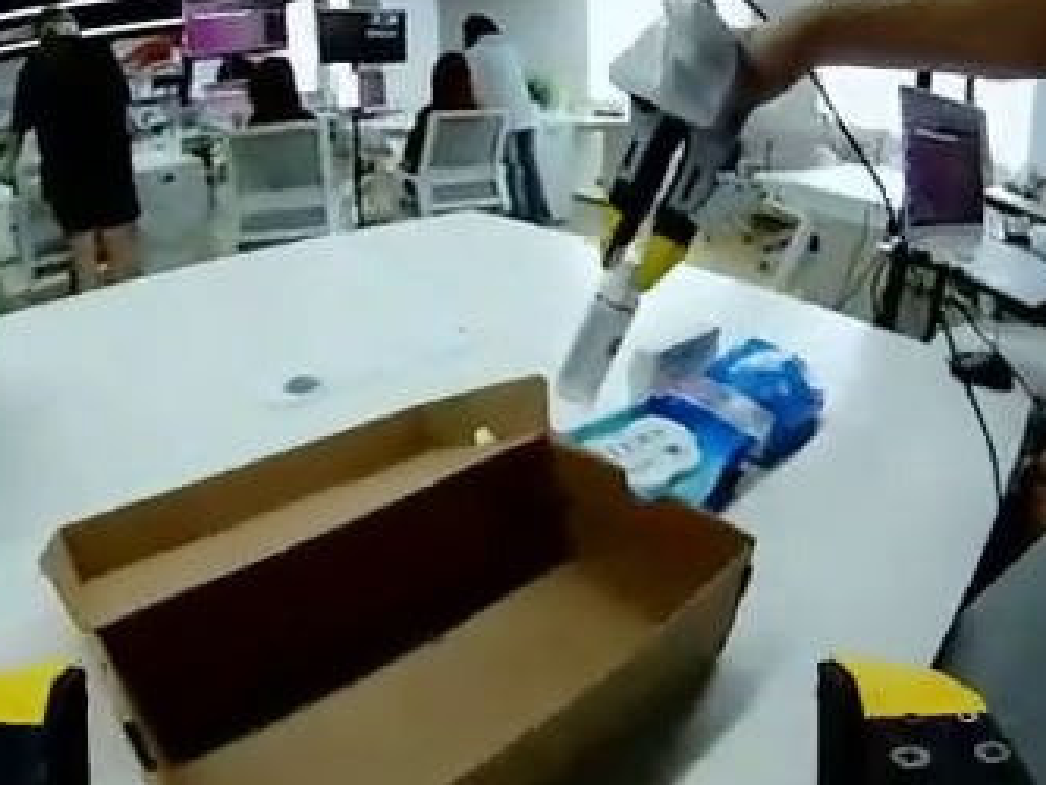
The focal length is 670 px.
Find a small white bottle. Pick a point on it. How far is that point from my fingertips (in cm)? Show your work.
Where the fingertips would meet: at (443, 638), depth ≈ 12.4 cm
Small white bottle: at (610, 309), depth ≈ 46.9 cm
Ahead = object depth − fingertip depth = 46.9 − 12.4 = 34.5 cm
Right of the fingertips ≈ 11.4 cm
Down from the fingertips ≈ -10.3 cm
Straight-line distance = √(ahead² + right² + down²) = √(34.5² + 11.4² + (-10.3)²) = 37.8 cm
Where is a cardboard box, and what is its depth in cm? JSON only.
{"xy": [375, 635], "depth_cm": 36.2}
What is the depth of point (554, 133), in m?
4.299
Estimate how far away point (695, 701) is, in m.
0.320
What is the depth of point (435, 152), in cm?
310.2
